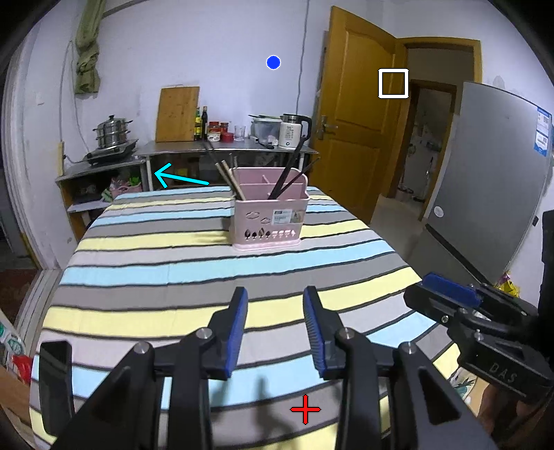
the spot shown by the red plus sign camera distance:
0.18 m
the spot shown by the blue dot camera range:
1.26 m
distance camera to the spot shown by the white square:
1.23 m
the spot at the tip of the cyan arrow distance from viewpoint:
1.30 m
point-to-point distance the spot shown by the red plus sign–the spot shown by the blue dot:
1.92 m
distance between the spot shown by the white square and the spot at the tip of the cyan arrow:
2.03 m
